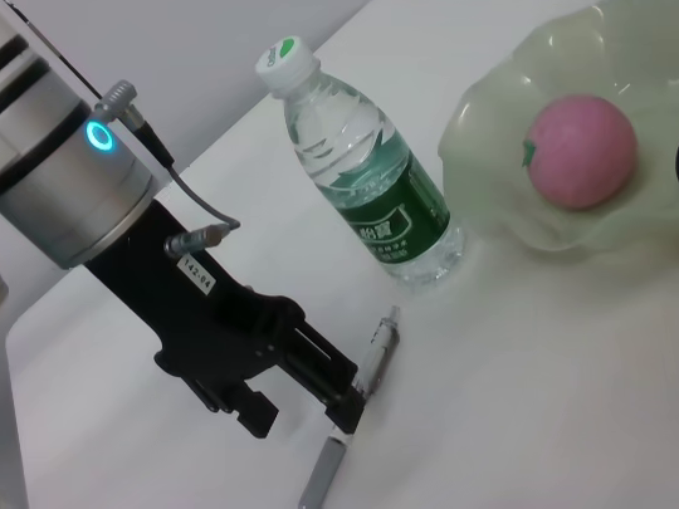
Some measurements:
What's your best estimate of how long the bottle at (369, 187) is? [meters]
0.179 m

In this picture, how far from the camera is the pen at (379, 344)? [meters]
0.465 m

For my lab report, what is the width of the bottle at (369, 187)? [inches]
2.3 in

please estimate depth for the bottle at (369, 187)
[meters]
0.442 m

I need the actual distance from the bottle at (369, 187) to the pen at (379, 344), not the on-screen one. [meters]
0.098 m

